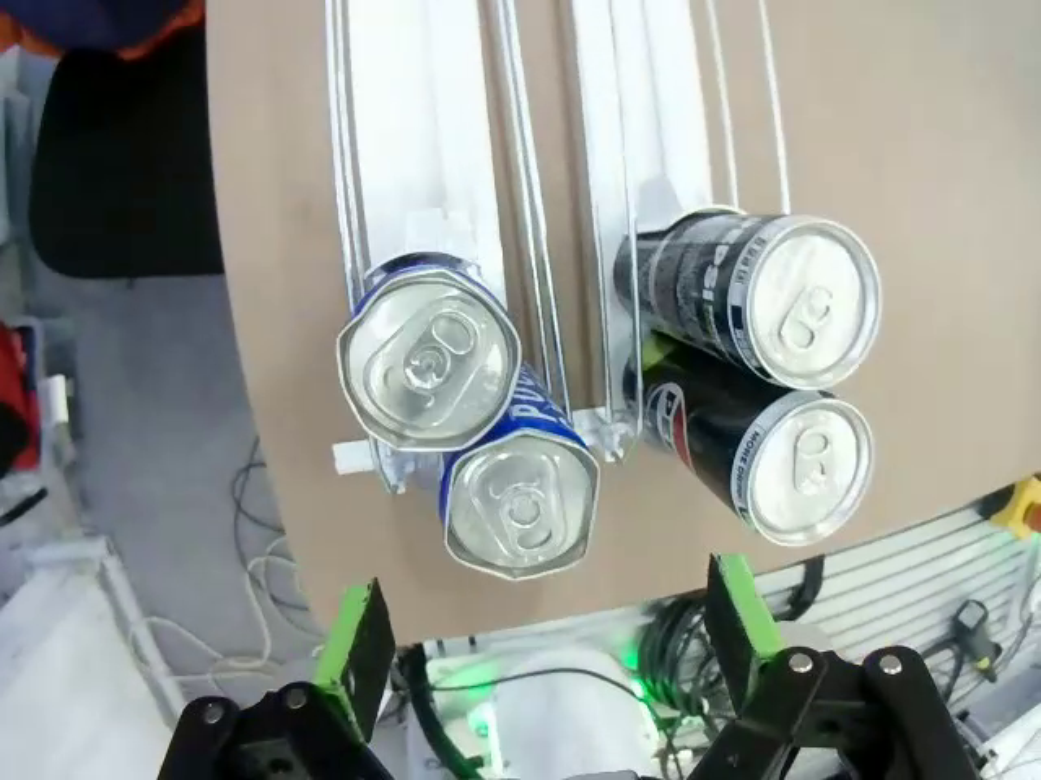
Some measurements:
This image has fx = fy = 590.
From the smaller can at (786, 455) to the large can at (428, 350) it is 12 cm.
